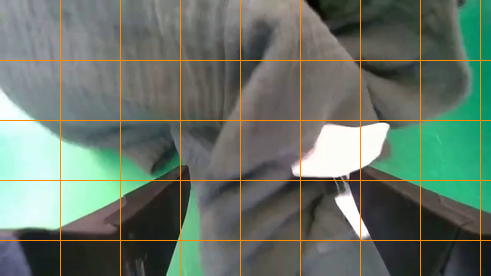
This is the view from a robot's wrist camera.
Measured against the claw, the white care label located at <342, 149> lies right.
